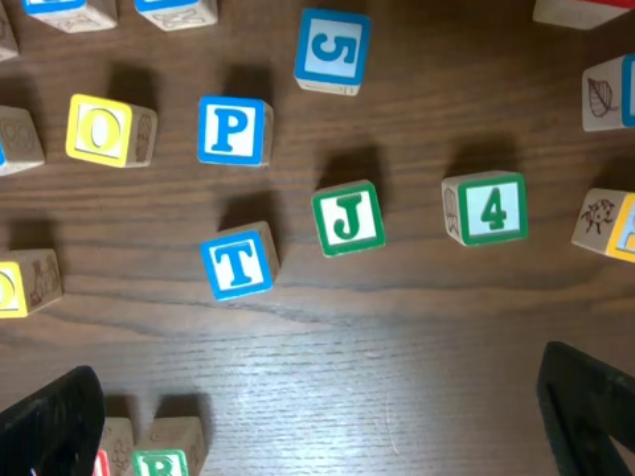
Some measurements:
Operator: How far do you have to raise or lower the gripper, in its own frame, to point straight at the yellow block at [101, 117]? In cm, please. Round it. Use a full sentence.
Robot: The up/down move of the end effector in its own frame that lines it up with the yellow block at [101, 117] is 4 centimetres up.
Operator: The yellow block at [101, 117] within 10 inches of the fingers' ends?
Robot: yes
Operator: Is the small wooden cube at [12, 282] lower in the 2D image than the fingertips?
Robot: No.
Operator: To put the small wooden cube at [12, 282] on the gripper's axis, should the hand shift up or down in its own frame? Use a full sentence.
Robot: To aim directly at the small wooden cube at [12, 282], the end effector must shift, in its own frame, down.
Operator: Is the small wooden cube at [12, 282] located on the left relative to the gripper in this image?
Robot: yes
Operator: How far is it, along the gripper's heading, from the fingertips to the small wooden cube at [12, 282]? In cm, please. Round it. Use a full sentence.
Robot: The gripper's remaining advance to be level with the small wooden cube at [12, 282] is 11 centimetres.
